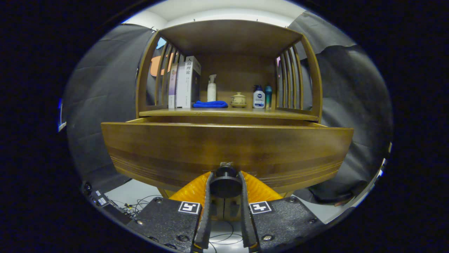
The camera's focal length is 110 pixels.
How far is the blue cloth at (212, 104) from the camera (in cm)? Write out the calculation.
Actual span ≈ 13.8 cm
Opposite edges: (193, 104), (227, 104)
Span in the image = 227 − 193 = 34 px
Distance = focal length × actual span / span in the image = 110 × 13.8 / 34 = 44.6 cm
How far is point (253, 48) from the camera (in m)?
0.411
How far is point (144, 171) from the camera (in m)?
0.139
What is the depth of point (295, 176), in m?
0.145
